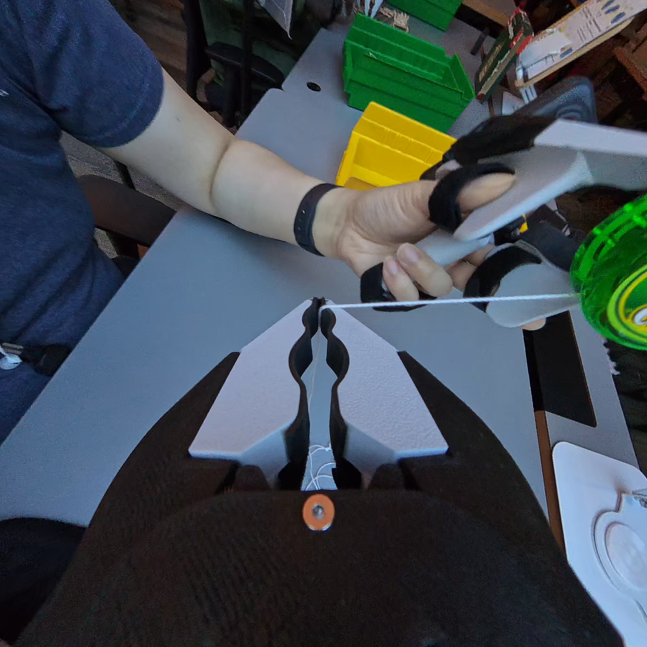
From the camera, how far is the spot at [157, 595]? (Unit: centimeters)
4.1
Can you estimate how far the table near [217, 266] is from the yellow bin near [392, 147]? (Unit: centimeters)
39.6
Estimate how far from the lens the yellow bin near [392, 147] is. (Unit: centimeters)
50.6
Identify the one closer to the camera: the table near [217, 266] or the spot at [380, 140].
table near [217, 266]
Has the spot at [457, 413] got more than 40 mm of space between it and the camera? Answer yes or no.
yes
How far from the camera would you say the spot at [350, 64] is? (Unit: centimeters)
64.0
